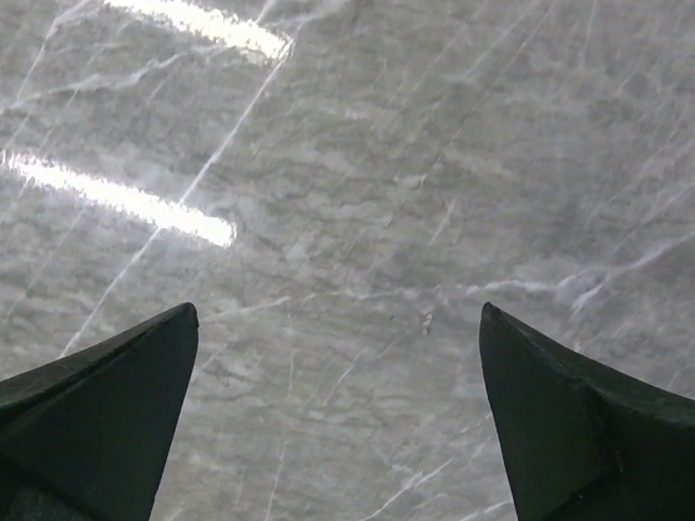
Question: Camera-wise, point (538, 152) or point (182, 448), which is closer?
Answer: In this photo, of point (538, 152) and point (182, 448), the one closer to the camera is point (538, 152).

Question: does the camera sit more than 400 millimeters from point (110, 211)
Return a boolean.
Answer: false

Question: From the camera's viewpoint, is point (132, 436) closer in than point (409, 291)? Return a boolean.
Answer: true

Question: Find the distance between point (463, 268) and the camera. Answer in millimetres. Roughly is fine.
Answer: From where the picture was taken, point (463, 268) is about 282 millimeters away.

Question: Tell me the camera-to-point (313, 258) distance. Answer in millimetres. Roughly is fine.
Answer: The range from the camera to point (313, 258) is 286 millimeters.

